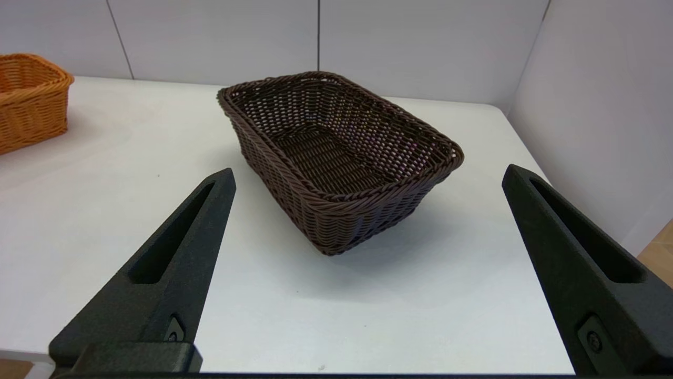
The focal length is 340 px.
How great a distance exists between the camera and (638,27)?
0.400m

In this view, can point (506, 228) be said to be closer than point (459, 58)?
Yes

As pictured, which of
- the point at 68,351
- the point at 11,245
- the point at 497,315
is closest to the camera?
the point at 68,351

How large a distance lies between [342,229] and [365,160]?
182 mm

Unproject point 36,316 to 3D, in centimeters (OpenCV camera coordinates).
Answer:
(-26.2, 10.8, 29.4)

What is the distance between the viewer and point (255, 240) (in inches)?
14.65

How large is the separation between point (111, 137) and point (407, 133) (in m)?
0.461

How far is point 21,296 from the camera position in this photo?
0.309m

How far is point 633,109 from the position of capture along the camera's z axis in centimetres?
39.5

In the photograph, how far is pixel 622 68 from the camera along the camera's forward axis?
415 millimetres

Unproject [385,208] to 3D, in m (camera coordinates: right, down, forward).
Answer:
(0.048, 0.017, 0.342)

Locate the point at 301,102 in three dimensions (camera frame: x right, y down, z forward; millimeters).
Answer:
(-56, -139, 529)

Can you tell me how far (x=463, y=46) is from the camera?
63.2 cm

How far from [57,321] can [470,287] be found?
1.226 feet

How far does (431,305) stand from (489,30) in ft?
1.738

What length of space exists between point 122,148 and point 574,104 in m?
0.678

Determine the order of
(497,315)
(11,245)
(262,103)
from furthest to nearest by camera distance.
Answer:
(262,103) > (11,245) > (497,315)

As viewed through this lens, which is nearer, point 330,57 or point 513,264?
point 513,264

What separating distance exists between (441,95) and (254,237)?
1.664 ft

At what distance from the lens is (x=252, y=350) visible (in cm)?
27.6

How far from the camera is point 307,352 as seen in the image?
27.7 cm

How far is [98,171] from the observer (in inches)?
18.21

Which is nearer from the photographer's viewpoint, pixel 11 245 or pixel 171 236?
pixel 171 236
